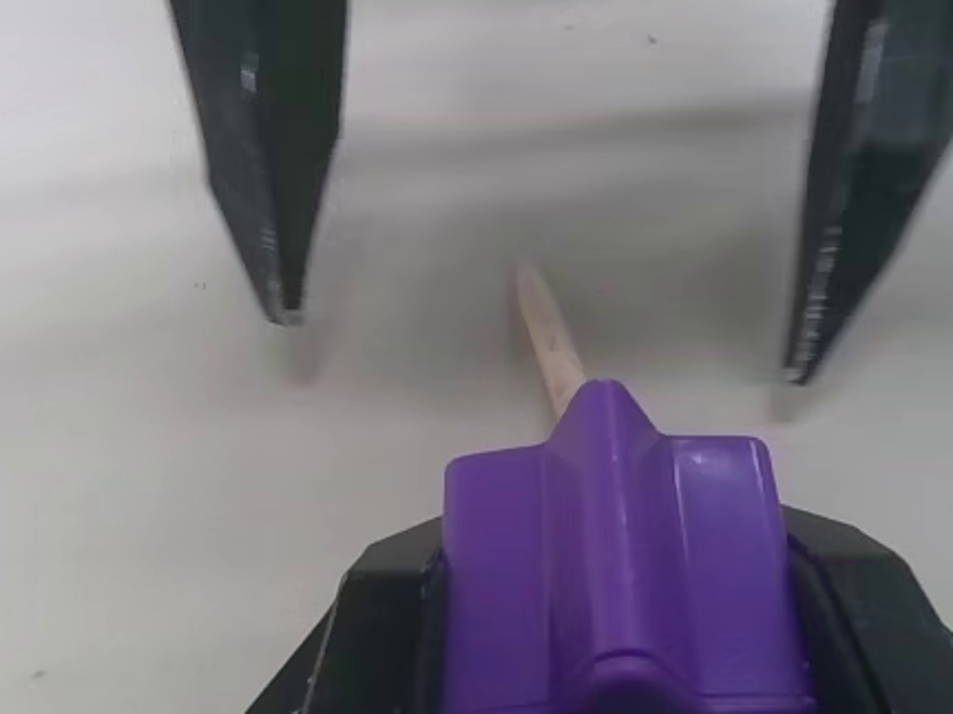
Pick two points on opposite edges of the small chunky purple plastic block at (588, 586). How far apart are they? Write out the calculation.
True size ≈ 3.0 cm
Opposite edges: (447, 592), (787, 579)
Size in pixels = √((787 − 447)² + (592 − 579)²) = 340 px
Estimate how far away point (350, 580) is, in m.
0.08
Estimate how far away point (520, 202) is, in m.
0.14
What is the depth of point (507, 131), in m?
0.15
